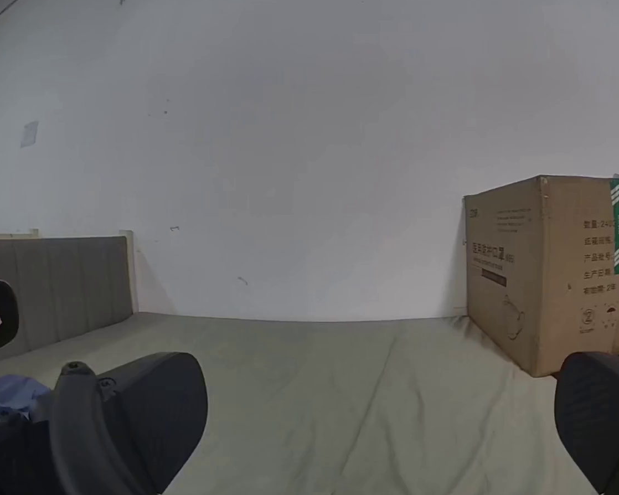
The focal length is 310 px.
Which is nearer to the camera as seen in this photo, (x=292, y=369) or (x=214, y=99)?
(x=292, y=369)

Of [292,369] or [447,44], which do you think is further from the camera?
[447,44]

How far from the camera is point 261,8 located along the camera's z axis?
49.04 inches

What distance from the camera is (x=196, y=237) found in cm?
135.8

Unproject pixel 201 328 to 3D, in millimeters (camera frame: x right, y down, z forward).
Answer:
(-439, 323, 1210)

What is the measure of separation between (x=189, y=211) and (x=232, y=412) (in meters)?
0.967

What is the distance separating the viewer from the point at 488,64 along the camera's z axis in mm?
1070

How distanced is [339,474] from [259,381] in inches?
15.07

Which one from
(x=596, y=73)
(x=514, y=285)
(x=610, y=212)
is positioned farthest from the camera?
(x=596, y=73)

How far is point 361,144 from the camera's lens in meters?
1.209

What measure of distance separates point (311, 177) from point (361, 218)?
260 millimetres

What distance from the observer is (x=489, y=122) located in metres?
1.096

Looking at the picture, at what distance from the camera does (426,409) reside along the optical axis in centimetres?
56.4

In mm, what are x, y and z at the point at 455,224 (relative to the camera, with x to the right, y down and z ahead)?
(582, -85, 1164)

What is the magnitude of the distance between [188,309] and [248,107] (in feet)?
3.064

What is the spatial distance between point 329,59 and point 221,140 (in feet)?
1.950

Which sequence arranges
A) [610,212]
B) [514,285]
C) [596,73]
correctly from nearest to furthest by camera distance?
[610,212], [514,285], [596,73]

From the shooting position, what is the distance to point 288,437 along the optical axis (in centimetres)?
52.6

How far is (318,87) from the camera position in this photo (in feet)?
4.015

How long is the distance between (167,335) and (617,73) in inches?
97.06

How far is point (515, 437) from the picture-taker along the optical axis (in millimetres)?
406

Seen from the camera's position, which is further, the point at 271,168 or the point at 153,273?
the point at 153,273

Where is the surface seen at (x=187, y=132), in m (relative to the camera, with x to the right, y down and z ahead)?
(-0.581, -0.506, 1.337)
